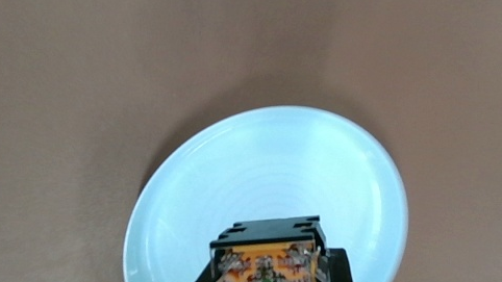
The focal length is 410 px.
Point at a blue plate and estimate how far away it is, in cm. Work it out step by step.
Position in the image: (279, 161)
Edges: (131, 216), (405, 190)
Apparent size = √((405 - 131)² + (216 - 190)²) = 275 px
Real size ≈ 17.5 cm
Distance = focal length · real size / apparent size = 410 · 17.5 / 275 = 26.1 cm
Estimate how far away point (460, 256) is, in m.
0.341
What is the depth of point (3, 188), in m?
0.220
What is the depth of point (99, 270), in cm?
24.7
